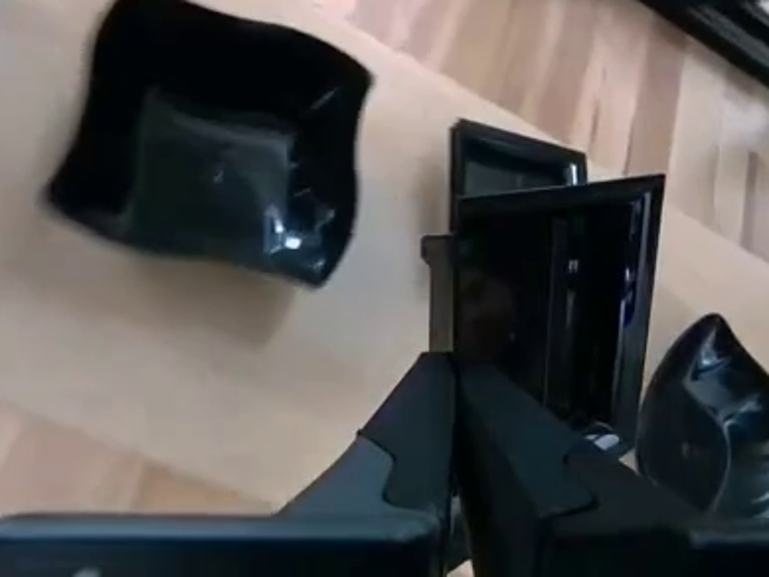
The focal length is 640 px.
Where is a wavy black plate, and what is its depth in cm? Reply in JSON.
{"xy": [206, 172], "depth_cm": 22.7}
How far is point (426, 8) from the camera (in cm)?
50.0
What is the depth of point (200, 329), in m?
0.22
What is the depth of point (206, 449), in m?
0.21
